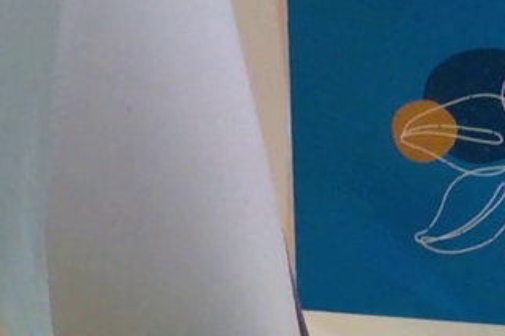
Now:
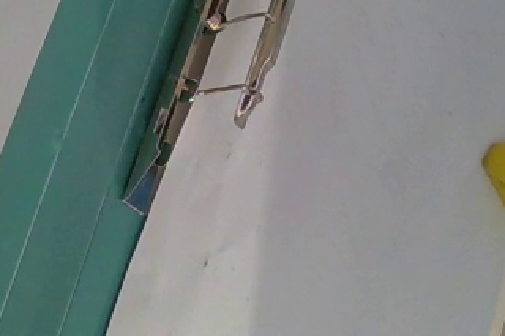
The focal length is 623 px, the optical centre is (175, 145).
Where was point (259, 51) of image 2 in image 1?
out of view
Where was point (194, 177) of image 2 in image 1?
out of view
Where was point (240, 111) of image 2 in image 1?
out of view
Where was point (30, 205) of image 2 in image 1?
out of view
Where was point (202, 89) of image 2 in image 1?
out of view
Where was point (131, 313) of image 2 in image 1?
out of view
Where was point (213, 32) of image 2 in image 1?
out of view
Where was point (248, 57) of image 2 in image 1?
out of view
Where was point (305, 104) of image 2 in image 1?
out of view
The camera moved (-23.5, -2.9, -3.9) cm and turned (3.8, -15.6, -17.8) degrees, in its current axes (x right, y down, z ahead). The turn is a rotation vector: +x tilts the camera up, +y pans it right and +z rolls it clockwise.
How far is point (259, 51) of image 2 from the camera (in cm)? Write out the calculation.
Same point in image 1: out of view, so can't triangulate
Depth by eye ≈ 19.7 cm
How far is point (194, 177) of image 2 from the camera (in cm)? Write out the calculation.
Same point in image 1: out of view, so can't triangulate
Depth by eye ≈ 22.2 cm
